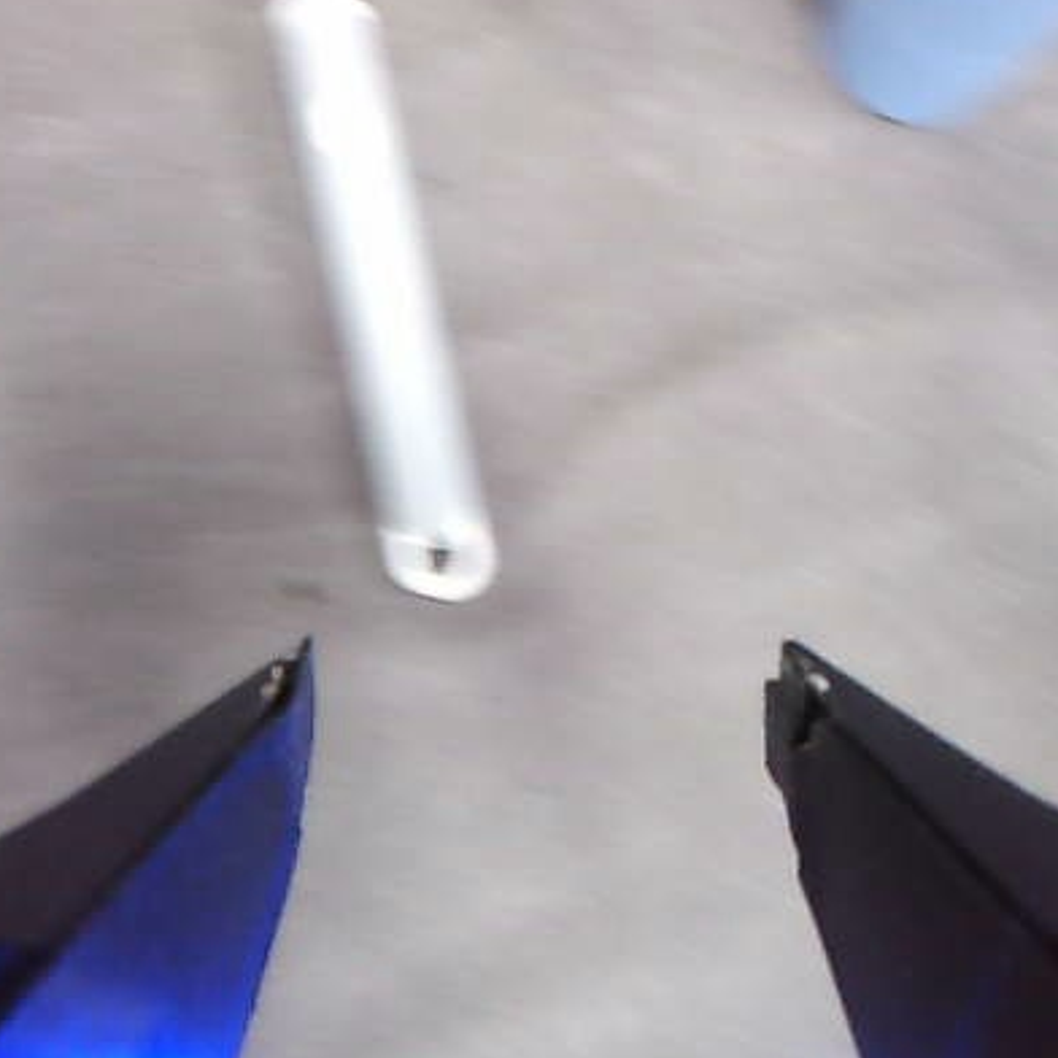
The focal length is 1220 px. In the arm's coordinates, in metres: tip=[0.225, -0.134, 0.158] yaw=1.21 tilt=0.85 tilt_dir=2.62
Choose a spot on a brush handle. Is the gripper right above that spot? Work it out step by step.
Brush handle: at (435, 538)
Where the gripper would land: (420, 879)
Offset right in the picture ~ 0.000 m
Offset up in the picture ~ 0.074 m
Picture right, in the arm's axes = (cos(yaw), sin(yaw)) = (cos(1.21), sin(1.21)) = (0.353, 0.936)
Picture up, in the arm's axes = (-sin(yaw), cos(yaw)) = (-0.936, 0.353)
Move = offset right * picture right + offset up * picture up = 0.000 * (0.353, 0.936) + 0.074 * (-0.936, 0.353) = (-0.069, 0.026) m
New position = tip + move = (0.225, -0.134) + (-0.069, 0.026) = (0.156, -0.108) m
Length of the move = sqrt((-0.069)**2 + 0.026**2) = 0.074 m
Lined up (within 0.02 m)? 0.074 >= 0.02, so no
